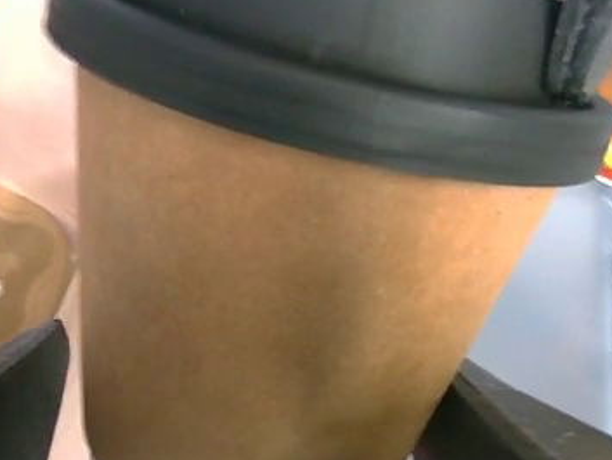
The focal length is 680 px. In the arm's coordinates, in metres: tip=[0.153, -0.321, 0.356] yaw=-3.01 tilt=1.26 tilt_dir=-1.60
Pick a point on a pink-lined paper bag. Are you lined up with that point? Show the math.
Pink-lined paper bag: pixel (13, 127)
Going straight down, the gripper lands at: (232, 343)
Error right in the image ≈ -0.037 m
Error up in the image ≈ 0.150 m
Image right, in the arm's axes = (cos(yaw), sin(yaw)) = (cos(-3.01), sin(-3.01)) = (-0.991, -0.131)
Image up, in the arm's axes = (-sin(yaw), cos(yaw)) = (0.131, -0.991)
Move = error right × image right + error up × image up = -0.037 × (-0.991, -0.131) + 0.150 × (0.131, -0.991) = (0.056, -0.144) m
New position = tip + move = (0.153, -0.321) + (0.056, -0.144) = (0.209, -0.465) m
Length of the move = √(0.056² + (-0.144)²) = 0.155 m
Lined up (within 0.02 m)? 0.155 ≥ 0.02, so no
